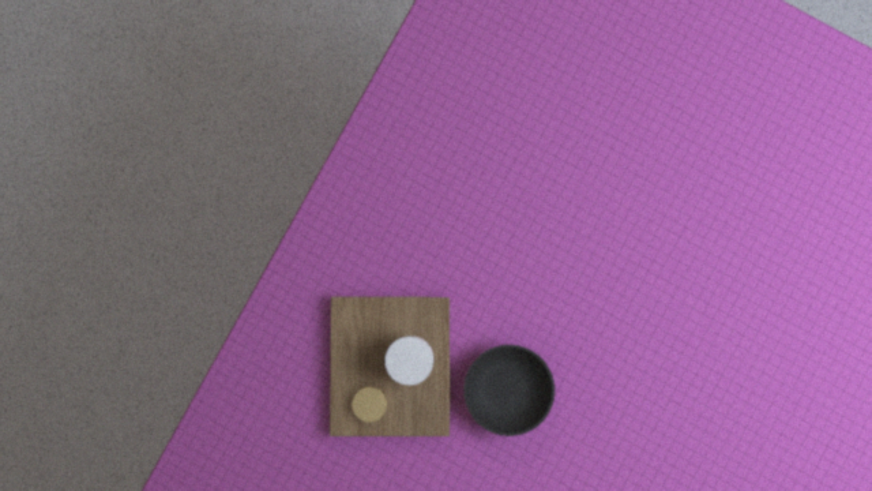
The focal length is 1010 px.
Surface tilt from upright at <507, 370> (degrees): 87°
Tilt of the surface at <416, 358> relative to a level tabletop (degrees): 0°
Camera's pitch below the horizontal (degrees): 87°
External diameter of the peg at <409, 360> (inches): 2 inches
